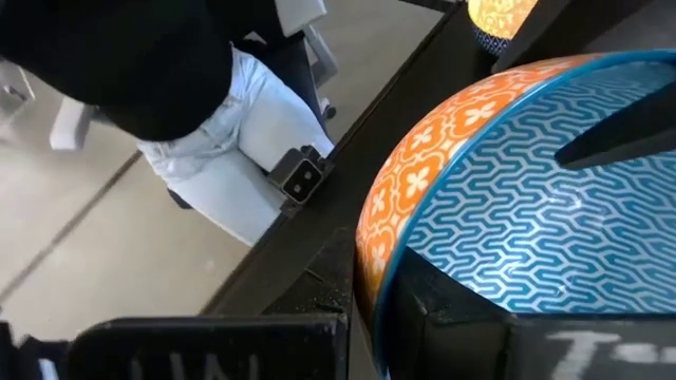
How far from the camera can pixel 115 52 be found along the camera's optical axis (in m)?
0.637

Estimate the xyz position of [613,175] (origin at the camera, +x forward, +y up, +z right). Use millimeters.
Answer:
(115, 5, 93)

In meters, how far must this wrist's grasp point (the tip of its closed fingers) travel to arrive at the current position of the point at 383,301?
0.032

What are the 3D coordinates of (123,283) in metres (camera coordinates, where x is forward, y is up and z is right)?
(1.498, -0.411, -0.943)

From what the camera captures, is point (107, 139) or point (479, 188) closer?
point (479, 188)

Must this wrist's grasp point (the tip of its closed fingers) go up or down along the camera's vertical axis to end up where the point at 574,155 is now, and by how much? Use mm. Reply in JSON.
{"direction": "up", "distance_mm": 28}

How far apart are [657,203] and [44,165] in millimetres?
2899

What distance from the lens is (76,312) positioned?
1.524m

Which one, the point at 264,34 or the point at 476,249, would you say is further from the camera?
the point at 264,34

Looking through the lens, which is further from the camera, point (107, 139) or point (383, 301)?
point (107, 139)

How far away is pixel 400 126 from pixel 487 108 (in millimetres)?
326

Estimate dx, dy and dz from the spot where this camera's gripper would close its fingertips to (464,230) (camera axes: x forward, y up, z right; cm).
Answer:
(0.7, 0.5, 3.2)

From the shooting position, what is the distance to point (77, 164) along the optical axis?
6.773 feet

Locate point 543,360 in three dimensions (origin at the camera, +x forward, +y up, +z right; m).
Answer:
(0.037, -0.018, 0.022)

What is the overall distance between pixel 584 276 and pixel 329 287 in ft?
0.352

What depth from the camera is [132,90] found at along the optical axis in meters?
0.706

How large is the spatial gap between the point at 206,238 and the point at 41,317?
36.78 inches

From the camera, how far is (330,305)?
0.202 ft

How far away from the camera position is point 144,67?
68.1 centimetres

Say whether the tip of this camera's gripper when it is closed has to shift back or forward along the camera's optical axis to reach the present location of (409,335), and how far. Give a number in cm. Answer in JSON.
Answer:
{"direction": "back", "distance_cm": 4.3}

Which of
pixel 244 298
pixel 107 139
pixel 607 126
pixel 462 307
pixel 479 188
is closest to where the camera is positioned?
pixel 462 307

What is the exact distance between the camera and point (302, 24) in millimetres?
764

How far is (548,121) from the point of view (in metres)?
0.103

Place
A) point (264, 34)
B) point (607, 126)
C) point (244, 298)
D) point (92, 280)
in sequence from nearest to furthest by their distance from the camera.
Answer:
point (607, 126) → point (244, 298) → point (264, 34) → point (92, 280)

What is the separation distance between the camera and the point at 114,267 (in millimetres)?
1563

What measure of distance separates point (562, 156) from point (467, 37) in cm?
37.5

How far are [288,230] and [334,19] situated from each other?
66.09 inches
